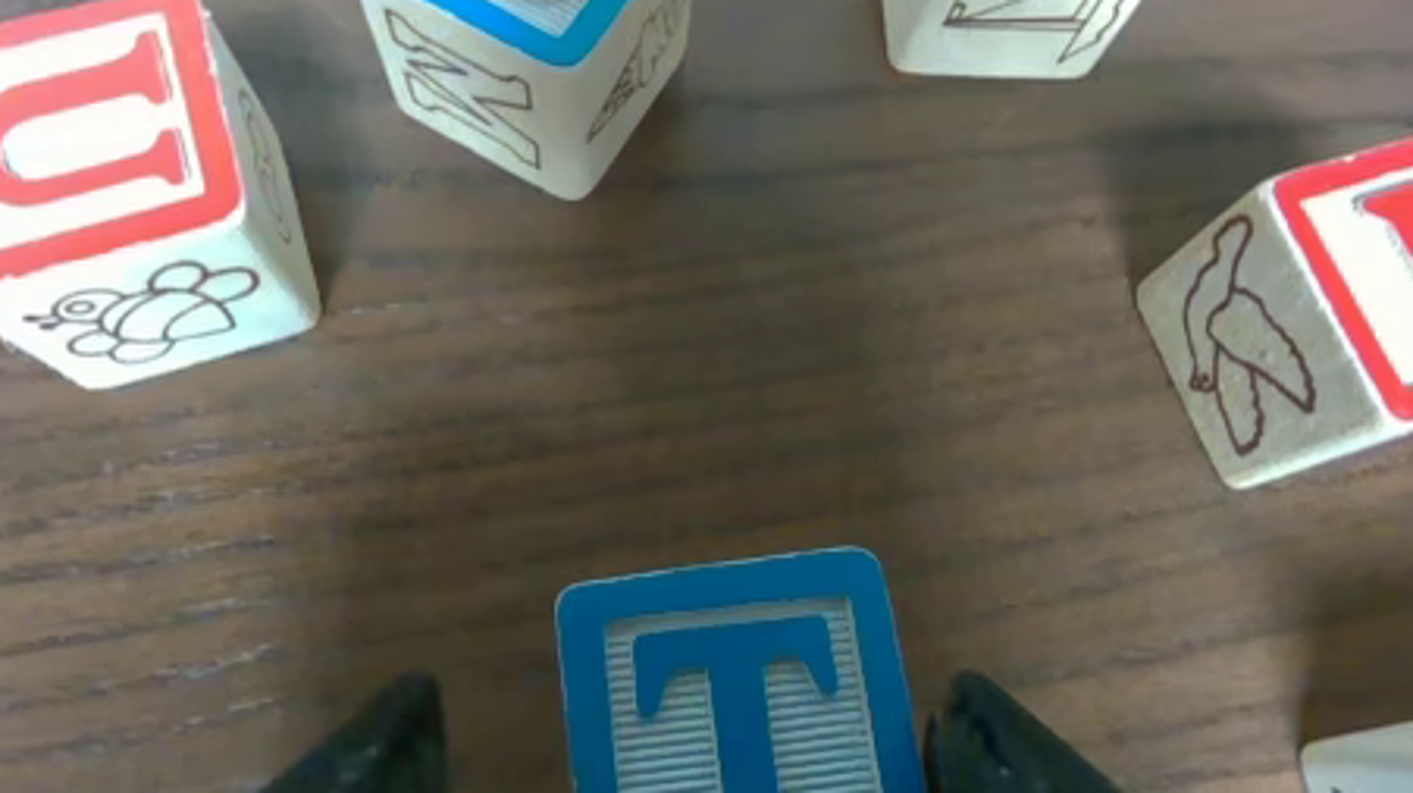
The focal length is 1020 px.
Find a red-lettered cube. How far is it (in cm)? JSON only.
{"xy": [114, 236], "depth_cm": 9.9}
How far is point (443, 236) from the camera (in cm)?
13.4
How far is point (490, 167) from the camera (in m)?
0.138
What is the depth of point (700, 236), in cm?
13.7
